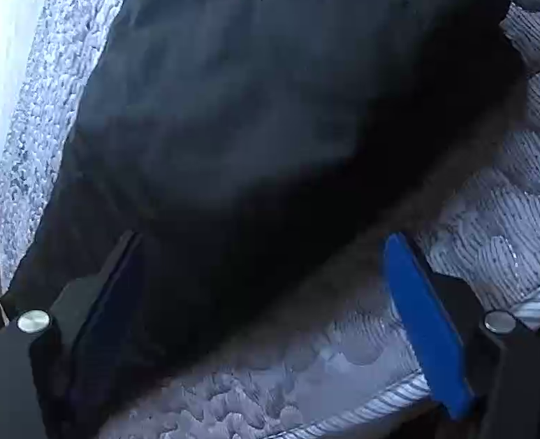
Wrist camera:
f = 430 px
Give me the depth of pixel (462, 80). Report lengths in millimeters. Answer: 107 millimeters
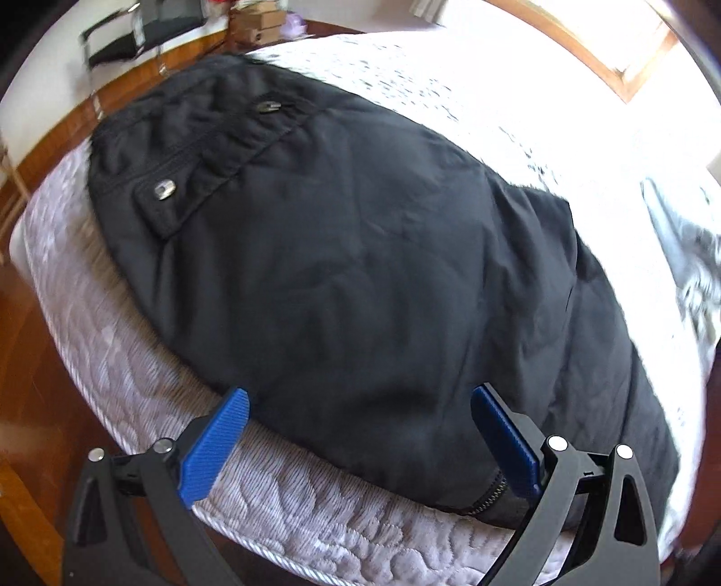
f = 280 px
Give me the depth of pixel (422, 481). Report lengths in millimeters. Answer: 125 millimeters
